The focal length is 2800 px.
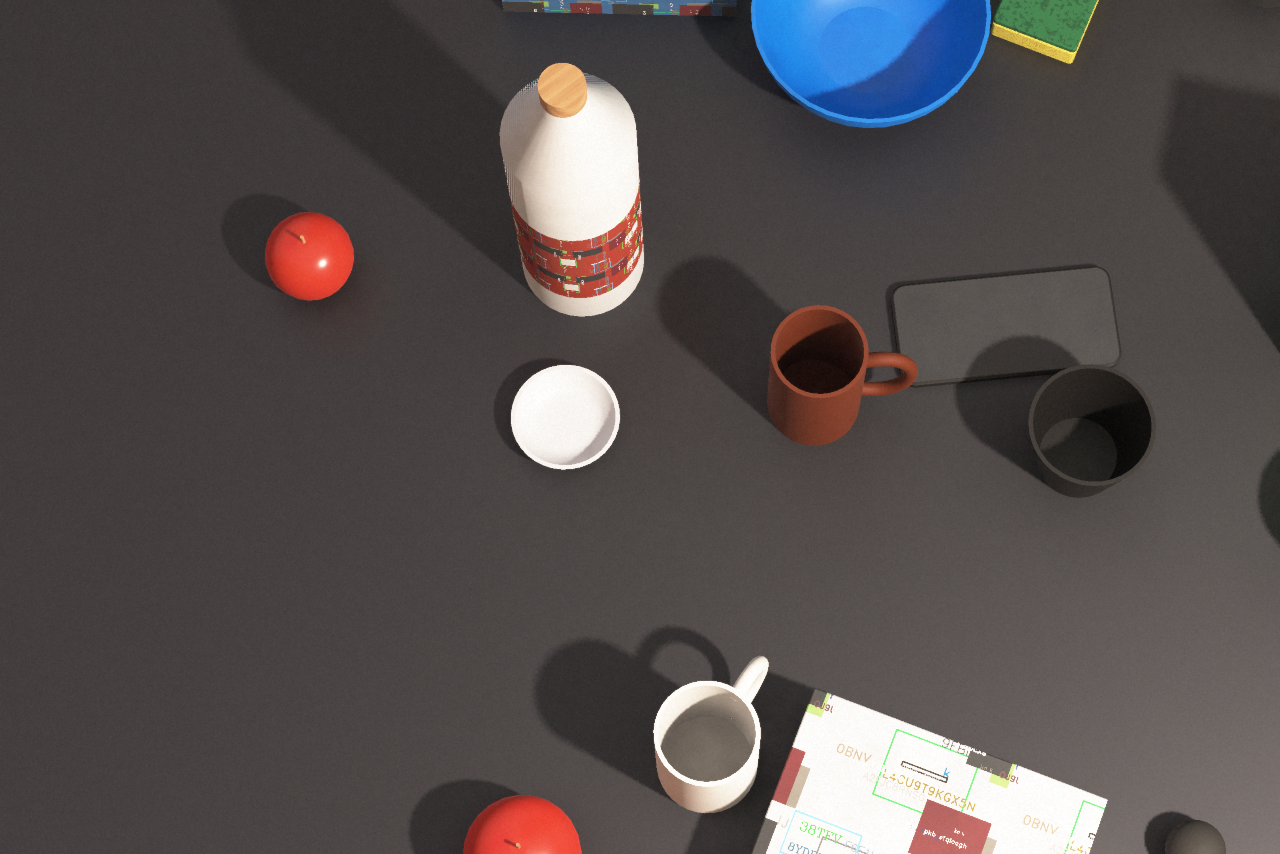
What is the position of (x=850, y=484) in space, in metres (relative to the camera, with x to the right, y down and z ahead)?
(0.148, 0.040, 1.964)

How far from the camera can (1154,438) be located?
1.888m

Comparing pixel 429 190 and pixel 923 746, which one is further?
pixel 429 190

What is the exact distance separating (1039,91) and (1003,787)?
527mm

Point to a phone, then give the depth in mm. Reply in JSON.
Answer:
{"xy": [1006, 325], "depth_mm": 1987}

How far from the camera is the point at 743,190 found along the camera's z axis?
6.658 feet

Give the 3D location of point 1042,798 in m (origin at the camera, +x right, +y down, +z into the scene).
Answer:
(0.265, 0.244, 1.840)

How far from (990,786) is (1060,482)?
21.6 cm

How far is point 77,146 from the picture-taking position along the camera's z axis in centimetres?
205.1

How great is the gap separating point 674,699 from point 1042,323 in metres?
0.402

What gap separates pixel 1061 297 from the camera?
78.41 inches

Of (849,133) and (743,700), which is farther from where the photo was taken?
(849,133)

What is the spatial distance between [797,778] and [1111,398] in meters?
0.346

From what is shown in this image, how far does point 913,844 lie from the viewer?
6.015 ft

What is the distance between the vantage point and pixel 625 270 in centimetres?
195.2

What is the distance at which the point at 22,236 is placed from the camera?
6.666 ft

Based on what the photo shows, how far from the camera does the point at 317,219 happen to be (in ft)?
6.479
